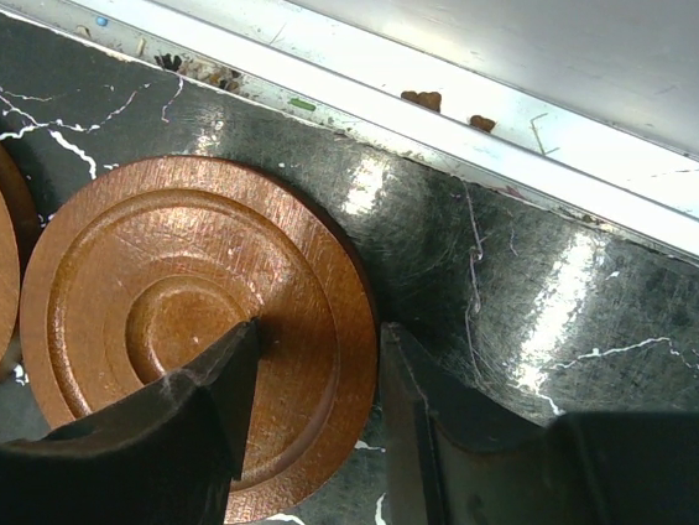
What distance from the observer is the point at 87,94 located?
157 millimetres

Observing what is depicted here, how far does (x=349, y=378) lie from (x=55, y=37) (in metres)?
0.13

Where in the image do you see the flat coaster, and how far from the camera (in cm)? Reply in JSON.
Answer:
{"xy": [178, 275], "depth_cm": 14.9}

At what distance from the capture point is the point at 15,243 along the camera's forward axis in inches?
6.19

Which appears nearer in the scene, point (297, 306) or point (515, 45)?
point (297, 306)

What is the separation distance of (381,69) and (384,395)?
11.8 centimetres

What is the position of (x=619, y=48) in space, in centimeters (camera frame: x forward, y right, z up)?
(17.1, 8.6, 6.8)

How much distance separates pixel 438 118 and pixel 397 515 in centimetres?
10.8

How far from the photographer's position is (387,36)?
18.6cm

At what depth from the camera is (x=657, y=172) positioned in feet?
0.58

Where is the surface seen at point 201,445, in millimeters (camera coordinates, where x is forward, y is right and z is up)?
(83, -23, -29)

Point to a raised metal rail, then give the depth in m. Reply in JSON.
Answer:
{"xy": [511, 156], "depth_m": 0.153}

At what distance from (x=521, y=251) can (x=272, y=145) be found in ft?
0.24

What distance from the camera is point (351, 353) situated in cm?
14.3

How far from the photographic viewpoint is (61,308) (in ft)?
0.51

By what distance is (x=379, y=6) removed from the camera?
18.4 cm

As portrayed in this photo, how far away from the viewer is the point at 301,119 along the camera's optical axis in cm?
14.7

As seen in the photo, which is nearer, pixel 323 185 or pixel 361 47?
pixel 323 185
